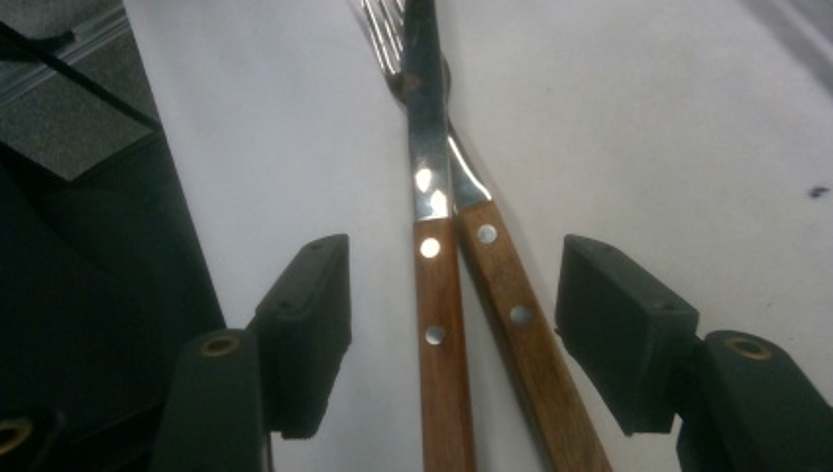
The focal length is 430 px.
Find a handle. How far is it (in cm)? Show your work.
Pixel: (443, 368)
Edges: (418, 346), (464, 344)
Span in pixels = √((464 - 418)² + (346 - 344)²) = 46 px
Physical span ≈ 1.4 cm
Depth = focal length × physical span / span in pixels = 430 × 1.4 / 46 = 13.1 cm
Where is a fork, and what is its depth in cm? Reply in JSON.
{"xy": [551, 398], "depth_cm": 12.2}
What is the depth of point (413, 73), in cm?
15.6
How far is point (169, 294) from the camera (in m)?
0.191
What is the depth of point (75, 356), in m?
0.172
